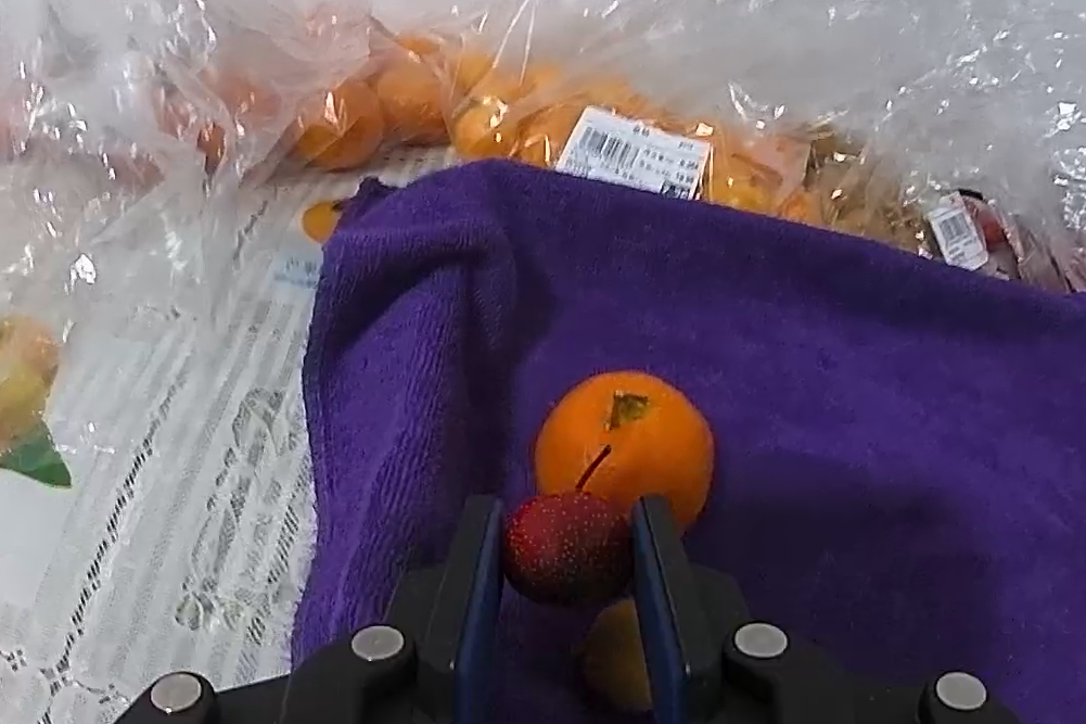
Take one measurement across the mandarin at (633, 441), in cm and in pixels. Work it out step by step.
Actual size ≈ 4.1 cm
Edge pixels: (543, 423), (715, 459)
Size in the image = √((715 - 543)² + (459 - 423)²) = 176 px
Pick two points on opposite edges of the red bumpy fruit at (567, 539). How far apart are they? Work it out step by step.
Actual size ≈ 2.1 cm
Edge pixels: (567, 493), (567, 607)
Size in the image = 607 - 493 = 114 px
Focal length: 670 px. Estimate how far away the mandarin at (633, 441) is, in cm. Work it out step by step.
Depth = focal length × actual size / size in the image = 670 × 4.1 / 176 = 15.6 cm
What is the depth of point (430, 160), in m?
0.283
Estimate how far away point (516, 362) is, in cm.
19.7
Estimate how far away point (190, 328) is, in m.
0.189
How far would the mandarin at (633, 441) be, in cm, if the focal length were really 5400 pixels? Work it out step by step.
Depth = focal length × actual size / size in the image = 5400 × 4.1 / 176 = 125.8 cm
